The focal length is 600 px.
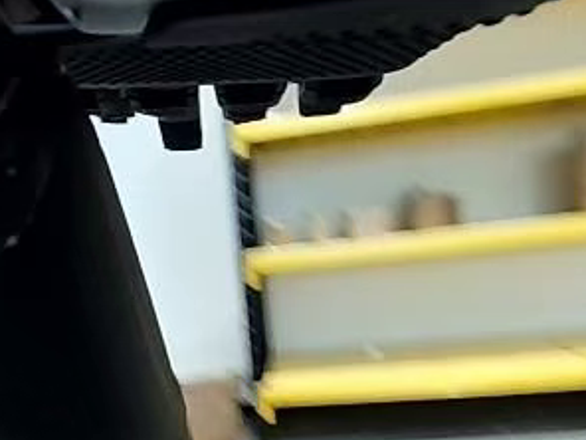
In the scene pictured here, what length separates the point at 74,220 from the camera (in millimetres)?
63

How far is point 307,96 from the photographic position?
0.363 feet

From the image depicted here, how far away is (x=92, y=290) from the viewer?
0.065 meters

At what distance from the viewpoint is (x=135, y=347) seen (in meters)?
0.072

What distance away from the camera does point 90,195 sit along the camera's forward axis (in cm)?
6.5

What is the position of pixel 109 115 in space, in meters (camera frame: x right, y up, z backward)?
(-0.034, 0.019, -0.105)

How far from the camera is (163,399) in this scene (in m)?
0.079

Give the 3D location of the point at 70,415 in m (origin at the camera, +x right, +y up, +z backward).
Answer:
(-0.026, -0.023, -0.066)

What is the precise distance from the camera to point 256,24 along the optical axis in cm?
6.2

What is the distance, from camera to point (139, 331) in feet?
0.242

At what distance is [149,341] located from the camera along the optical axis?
77mm

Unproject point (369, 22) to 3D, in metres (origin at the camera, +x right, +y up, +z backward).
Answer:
(0.008, 0.021, -0.067)
